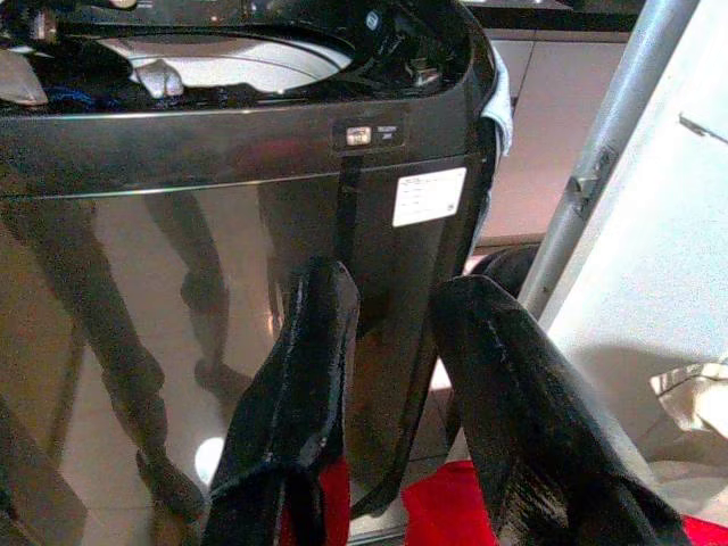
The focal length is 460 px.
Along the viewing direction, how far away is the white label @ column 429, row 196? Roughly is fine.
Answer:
The white label @ column 429, row 196 sits about 15in away.
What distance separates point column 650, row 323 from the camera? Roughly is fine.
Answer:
Close to 12in.
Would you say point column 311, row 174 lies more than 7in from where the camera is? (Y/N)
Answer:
Y.
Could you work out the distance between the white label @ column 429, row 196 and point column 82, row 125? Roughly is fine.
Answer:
My estimate is 10in.
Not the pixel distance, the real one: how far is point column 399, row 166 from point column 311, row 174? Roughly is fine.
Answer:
Close to 3in.
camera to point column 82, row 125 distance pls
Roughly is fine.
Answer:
Close to 11in.
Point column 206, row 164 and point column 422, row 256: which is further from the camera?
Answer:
It's point column 422, row 256.
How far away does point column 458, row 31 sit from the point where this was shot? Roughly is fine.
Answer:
Estimated at 14in.
